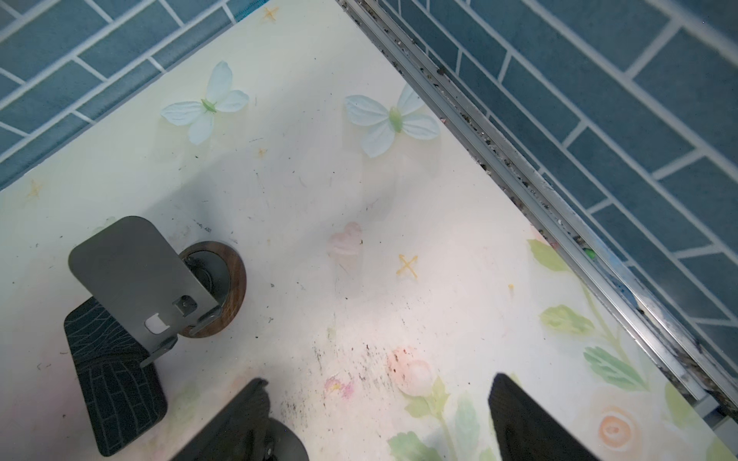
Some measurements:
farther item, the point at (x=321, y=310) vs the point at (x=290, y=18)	the point at (x=290, y=18)
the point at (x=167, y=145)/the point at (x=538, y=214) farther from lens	the point at (x=167, y=145)
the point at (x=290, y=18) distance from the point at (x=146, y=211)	298 mm
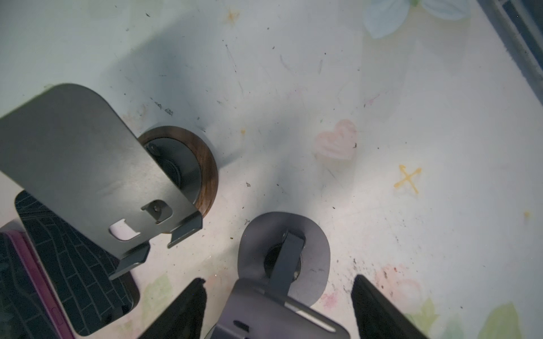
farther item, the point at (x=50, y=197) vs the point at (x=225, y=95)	the point at (x=225, y=95)
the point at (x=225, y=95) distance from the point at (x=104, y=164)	108 mm
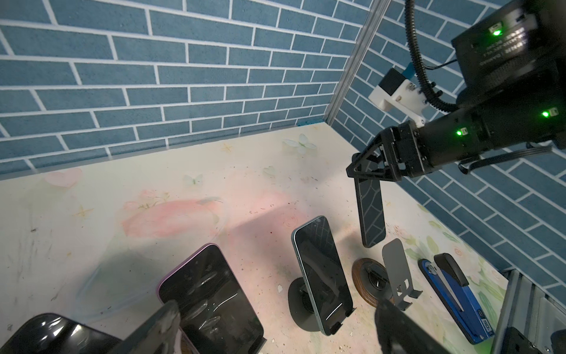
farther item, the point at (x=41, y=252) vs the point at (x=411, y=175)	the point at (x=41, y=252)
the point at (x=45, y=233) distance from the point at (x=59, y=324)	267 mm
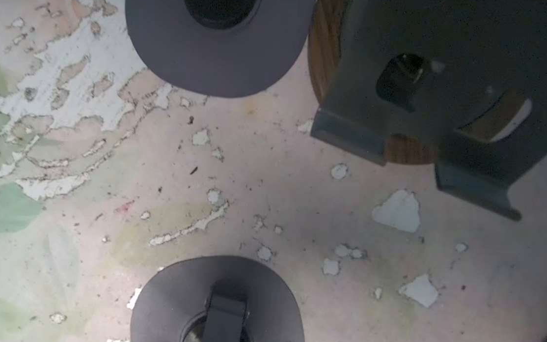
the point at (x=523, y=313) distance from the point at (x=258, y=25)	168 mm
